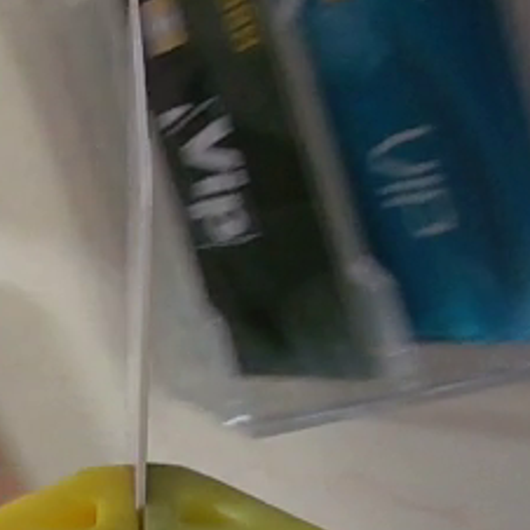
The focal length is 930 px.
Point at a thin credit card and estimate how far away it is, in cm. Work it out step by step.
Location: (402, 19)
Edges: (343, 152), (525, 98)
Size in the image = sqrt((525 - 343)**2 + (152 - 98)**2) = 190 px
Physical size ~ 3.3 cm
Distance from the camera = focal length * physical size / size in the image = 930 * 3.3 / 190 = 16.2 cm
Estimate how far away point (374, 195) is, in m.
0.175
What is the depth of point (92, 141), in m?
0.218
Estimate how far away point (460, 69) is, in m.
0.162
